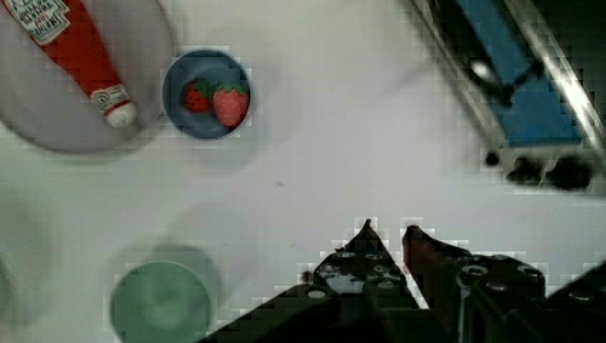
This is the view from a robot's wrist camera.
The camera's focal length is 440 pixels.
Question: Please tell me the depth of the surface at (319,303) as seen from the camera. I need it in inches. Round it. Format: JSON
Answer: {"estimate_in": 4}

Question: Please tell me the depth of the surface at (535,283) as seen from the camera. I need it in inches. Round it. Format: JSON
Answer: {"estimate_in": 5}

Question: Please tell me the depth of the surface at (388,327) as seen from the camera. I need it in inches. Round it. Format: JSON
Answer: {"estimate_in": 3}

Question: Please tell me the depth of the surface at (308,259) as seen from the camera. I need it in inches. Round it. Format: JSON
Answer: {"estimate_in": 22}

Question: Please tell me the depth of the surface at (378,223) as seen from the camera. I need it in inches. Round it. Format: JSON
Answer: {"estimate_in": 22}

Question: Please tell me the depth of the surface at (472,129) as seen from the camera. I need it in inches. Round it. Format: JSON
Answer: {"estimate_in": 23}

